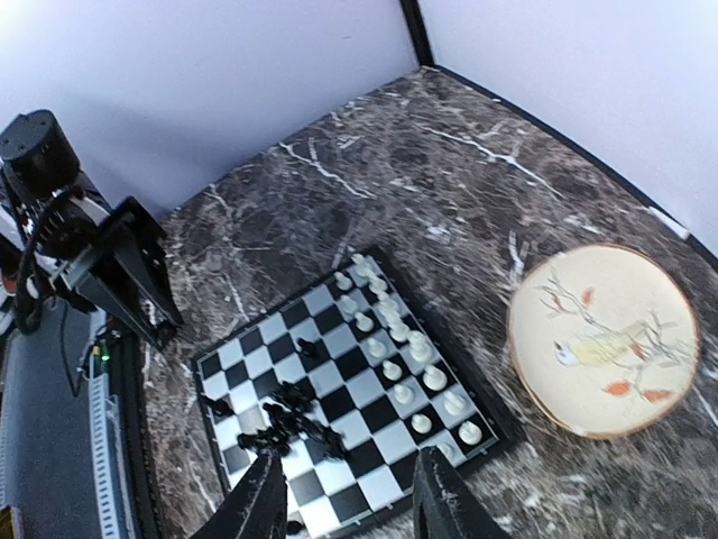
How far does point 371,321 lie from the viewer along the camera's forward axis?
1.334 feet

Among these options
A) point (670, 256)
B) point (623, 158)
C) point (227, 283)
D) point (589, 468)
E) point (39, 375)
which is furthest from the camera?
point (39, 375)

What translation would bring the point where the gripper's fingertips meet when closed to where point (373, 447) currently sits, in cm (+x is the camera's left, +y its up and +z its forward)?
(-2.2, -11.1, 23.7)

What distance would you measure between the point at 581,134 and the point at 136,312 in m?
0.58

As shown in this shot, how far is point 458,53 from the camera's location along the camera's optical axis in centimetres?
63.4

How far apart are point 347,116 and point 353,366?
19.76 inches

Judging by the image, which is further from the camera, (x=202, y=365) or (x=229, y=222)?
(x=229, y=222)

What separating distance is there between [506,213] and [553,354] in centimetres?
19.3

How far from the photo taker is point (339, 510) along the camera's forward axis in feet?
1.00

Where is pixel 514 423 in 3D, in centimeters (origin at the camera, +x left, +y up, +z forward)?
(-15.3, -14.1, 31.3)

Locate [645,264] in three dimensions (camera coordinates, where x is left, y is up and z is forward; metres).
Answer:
(-0.310, 0.006, 0.320)

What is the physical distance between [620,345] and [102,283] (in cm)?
45.2

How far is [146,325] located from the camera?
254 millimetres

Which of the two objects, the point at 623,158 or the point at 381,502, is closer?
the point at 381,502

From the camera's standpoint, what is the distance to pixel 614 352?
301mm

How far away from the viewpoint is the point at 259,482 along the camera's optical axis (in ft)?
0.24

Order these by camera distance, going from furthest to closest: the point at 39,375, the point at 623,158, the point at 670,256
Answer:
the point at 39,375 > the point at 623,158 > the point at 670,256

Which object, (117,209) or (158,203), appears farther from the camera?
(158,203)

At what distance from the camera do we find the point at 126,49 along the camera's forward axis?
523 mm

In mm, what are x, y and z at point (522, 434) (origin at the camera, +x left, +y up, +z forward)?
(-158, -149, 305)

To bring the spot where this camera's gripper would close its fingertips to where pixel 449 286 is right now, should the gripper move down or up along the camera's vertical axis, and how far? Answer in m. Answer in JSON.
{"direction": "up", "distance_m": 0.034}

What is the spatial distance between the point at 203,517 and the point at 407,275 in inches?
14.52

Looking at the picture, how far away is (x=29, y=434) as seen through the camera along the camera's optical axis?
0.51 metres

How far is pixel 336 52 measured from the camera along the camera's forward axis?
69.1 cm

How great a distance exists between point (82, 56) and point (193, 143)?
287 mm

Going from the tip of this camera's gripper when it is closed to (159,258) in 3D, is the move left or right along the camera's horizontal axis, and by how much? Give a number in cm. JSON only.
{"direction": "left", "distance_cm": 16.1}

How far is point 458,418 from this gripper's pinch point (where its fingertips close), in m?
0.26
